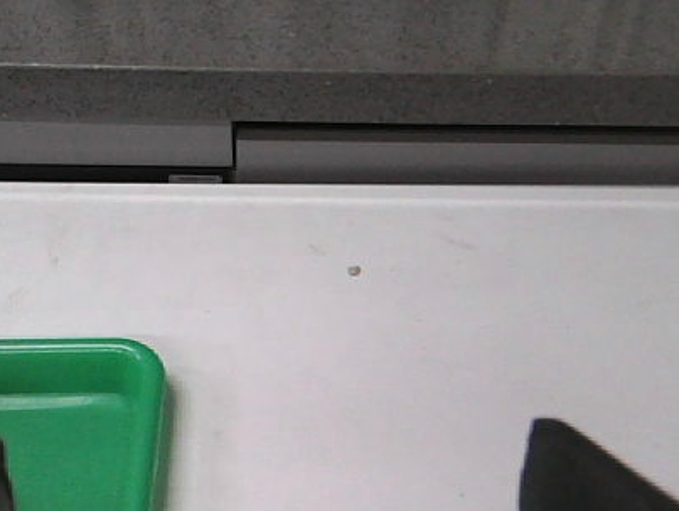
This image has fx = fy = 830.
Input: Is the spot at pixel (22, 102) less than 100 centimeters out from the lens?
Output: Yes.
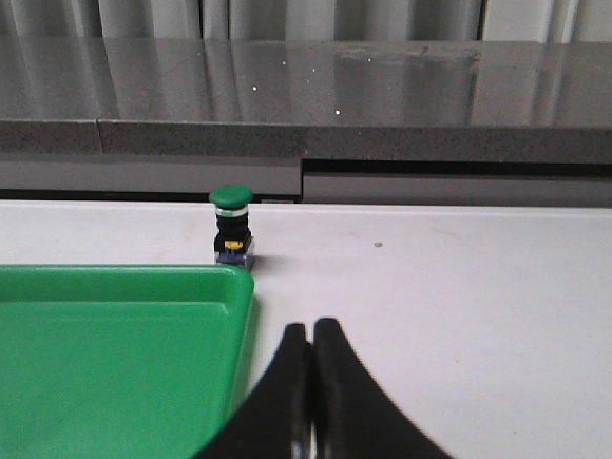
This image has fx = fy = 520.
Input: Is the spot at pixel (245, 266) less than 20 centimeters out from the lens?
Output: No.
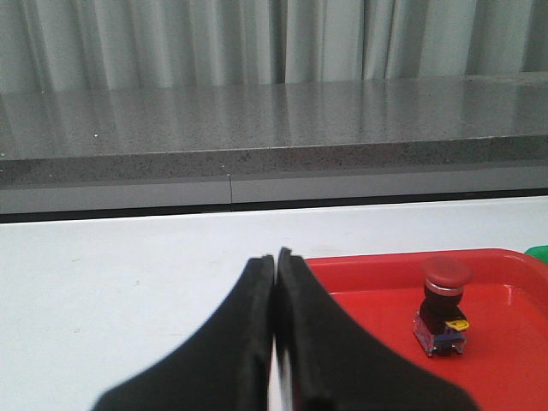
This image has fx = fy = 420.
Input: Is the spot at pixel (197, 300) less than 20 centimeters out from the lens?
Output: No.
